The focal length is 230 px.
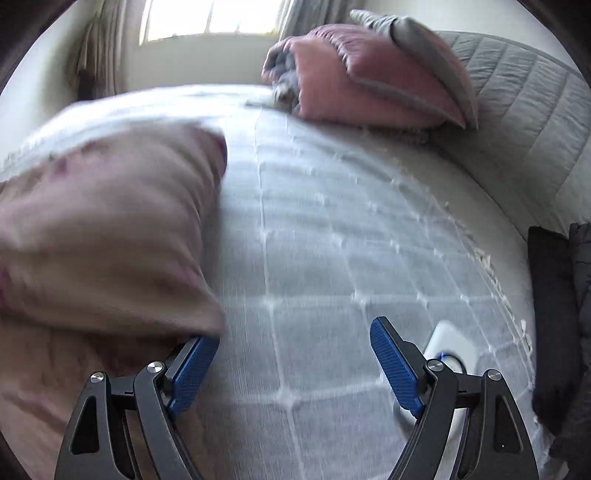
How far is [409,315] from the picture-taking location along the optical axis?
175 millimetres

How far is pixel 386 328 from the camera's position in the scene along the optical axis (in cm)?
10.0

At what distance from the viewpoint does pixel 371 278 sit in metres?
0.194

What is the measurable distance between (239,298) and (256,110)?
58.5cm

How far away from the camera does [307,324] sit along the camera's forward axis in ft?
0.502

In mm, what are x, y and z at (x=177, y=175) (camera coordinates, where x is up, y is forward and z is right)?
(51, 118, -72)

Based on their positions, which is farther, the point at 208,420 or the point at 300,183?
the point at 300,183

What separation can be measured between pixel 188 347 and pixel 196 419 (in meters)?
0.054

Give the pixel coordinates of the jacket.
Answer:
(556,332)

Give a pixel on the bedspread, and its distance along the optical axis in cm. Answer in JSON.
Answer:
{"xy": [332, 229], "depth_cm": 22.7}

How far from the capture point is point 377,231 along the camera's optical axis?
0.794ft

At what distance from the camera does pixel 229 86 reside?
863mm

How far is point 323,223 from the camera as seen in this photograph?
230mm

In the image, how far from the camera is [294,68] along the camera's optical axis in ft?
1.764

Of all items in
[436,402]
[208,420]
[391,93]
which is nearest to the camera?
[436,402]

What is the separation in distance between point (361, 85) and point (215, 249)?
56.4 centimetres

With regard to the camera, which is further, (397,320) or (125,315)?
(397,320)

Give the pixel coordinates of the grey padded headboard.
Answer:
(525, 122)

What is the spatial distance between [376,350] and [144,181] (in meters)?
0.150

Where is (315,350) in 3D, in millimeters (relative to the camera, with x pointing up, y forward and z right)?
(-60, 141, 12)
